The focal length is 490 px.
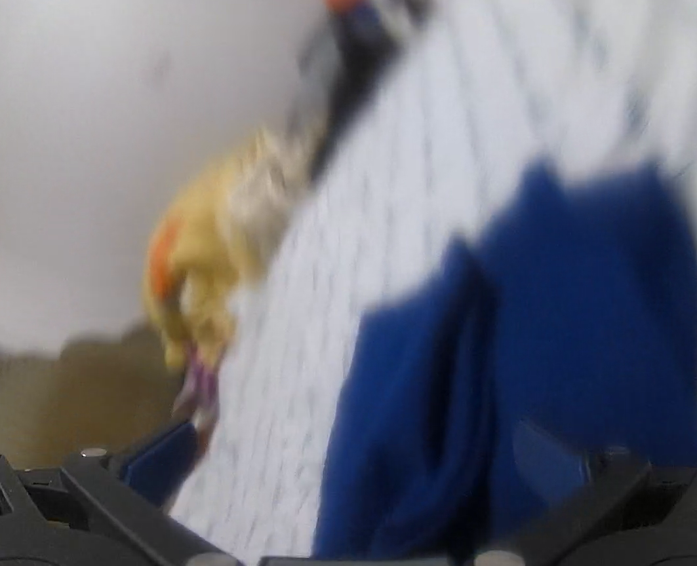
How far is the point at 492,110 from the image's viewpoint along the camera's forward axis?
1.187 feet

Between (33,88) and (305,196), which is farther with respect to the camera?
(33,88)

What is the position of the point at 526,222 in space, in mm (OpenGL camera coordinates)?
(98, 34, -258)

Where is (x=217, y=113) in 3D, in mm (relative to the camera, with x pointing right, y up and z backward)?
(-615, 800, -2142)

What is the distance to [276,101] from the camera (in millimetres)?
2155

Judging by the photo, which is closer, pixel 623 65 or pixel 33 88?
pixel 623 65

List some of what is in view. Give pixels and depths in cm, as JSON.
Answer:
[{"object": "garment", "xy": [547, 340], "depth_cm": 21.6}]

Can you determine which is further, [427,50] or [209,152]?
[209,152]

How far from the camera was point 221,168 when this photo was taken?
110.5cm

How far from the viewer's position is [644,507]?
70 millimetres

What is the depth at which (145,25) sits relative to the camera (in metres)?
1.90

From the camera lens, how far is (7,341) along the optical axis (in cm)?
178.7

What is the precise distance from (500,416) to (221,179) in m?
0.95

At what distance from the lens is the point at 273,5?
1953 millimetres

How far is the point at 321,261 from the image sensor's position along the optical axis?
2.126 ft

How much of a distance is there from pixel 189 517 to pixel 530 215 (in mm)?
775

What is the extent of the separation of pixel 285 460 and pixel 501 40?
0.47 metres

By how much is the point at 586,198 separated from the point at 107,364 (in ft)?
6.37
